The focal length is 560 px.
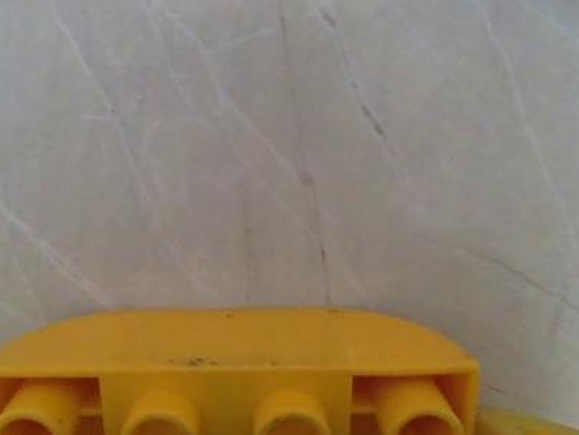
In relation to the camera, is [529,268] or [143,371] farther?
[529,268]

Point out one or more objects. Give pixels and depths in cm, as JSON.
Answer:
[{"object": "yellow lego", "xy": [224, 370], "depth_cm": 6.7}]

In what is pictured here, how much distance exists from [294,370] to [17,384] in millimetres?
35

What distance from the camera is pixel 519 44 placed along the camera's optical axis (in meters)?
0.081

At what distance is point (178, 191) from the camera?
82 millimetres

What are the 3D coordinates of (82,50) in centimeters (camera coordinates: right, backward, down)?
(-2.9, -7.7, -2.3)

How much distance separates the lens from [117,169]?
0.265 ft

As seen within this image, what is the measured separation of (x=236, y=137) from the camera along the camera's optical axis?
81 mm

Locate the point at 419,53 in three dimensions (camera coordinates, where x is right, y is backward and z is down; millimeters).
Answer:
(18, -80, -23)

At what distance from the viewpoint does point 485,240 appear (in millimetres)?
87

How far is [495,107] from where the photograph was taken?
0.272 feet

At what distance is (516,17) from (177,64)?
47 millimetres

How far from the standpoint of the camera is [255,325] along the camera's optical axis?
8.1 centimetres

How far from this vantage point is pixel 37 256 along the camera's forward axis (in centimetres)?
8.3

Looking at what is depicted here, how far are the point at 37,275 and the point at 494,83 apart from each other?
0.073 m
